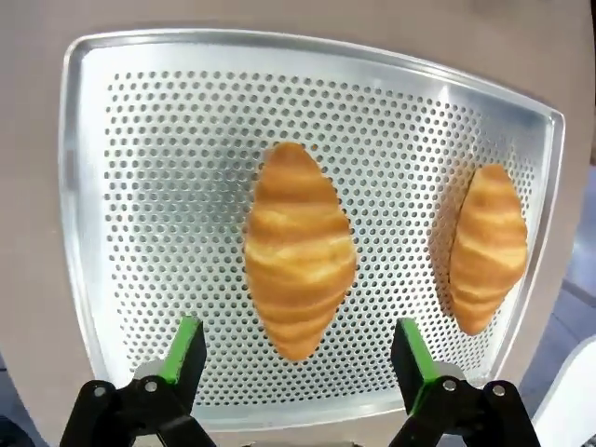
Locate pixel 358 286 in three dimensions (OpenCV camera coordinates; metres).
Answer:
(0.045, 0.042, 0.248)

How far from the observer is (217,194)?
208mm

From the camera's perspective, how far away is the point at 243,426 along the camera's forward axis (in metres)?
0.259

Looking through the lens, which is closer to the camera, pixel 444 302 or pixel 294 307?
pixel 294 307

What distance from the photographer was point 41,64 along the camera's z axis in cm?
15.7

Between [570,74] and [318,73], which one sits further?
[570,74]

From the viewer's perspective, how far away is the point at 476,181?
0.750ft

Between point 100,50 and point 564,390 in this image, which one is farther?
point 564,390

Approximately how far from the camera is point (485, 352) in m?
0.310

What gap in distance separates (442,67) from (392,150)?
2.84 inches

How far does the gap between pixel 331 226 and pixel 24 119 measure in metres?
0.218

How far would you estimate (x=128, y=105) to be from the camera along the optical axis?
0.589 ft

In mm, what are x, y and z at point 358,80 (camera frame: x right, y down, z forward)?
(39, -98, 203)

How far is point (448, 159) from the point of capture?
0.771 feet

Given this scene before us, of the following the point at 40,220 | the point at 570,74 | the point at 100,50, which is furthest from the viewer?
the point at 570,74

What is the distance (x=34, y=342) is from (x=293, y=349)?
220mm

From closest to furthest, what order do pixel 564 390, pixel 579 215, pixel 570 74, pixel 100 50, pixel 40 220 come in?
pixel 100 50 → pixel 40 220 → pixel 570 74 → pixel 579 215 → pixel 564 390

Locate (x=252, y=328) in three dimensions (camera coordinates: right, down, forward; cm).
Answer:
(-3.4, 7.2, 24.0)

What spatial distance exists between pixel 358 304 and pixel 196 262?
4.96 inches

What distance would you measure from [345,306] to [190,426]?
0.187m

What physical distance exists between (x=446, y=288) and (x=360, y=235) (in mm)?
100

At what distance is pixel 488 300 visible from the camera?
0.231 meters

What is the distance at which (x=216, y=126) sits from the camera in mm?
195
